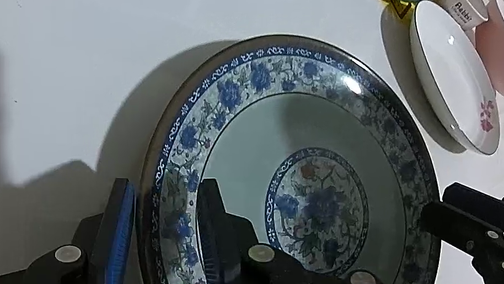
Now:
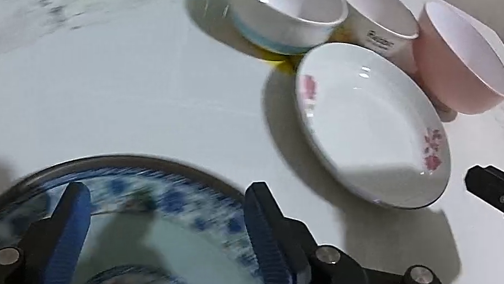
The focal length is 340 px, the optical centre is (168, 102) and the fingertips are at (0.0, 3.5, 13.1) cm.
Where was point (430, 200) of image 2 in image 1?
[488, 151]
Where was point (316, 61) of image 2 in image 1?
[421, 12]
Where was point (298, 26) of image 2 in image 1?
out of view
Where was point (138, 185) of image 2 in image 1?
[326, 72]
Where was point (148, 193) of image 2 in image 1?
[330, 81]
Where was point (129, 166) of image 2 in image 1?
[320, 53]
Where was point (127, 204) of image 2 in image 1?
[314, 88]
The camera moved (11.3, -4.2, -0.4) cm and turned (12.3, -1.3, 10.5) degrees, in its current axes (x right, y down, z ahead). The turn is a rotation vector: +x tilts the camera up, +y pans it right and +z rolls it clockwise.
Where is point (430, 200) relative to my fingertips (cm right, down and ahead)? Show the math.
Match in image 1: (488, 151)
Lens distortion: too large to triangulate
Depth by eye ≈ 20.0 cm
Right of the camera ≈ 20.6 cm
Down from the camera ≈ 7.6 cm
Offset = (right, down, depth) - fingertips = (20.6, 7.6, 20.0) - (0.0, 3.5, 13.1) = (20.6, 4.1, 6.9) cm
Would closing now pinch that exact spot? no
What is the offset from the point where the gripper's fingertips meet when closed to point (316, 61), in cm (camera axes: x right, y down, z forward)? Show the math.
Match in image 1: (421, 12)
Lens distortion: too large to triangulate
Depth by eye ≈ 27.9 cm
Right of the camera ≈ 13.2 cm
Down from the camera ≈ -3.6 cm
Offset = (right, down, depth) - fingertips = (13.2, -3.6, 27.9) - (0.0, 3.5, 13.1) = (13.2, -7.1, 14.8) cm
Would closing now pinch that exact spot? no
